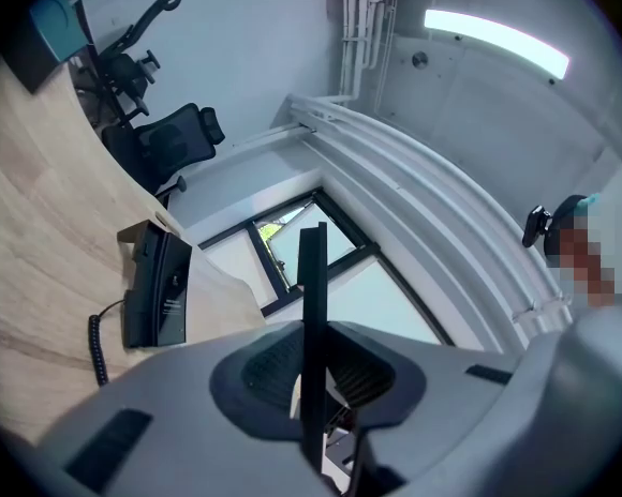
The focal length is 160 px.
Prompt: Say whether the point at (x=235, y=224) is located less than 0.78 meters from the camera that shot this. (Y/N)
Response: N.

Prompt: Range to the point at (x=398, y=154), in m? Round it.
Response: 1.0

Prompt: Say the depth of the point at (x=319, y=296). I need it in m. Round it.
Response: 0.1

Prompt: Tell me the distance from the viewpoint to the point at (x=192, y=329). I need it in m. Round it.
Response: 0.3

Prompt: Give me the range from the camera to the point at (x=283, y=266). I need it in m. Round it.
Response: 1.6

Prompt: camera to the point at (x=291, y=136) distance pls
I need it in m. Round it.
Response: 1.6

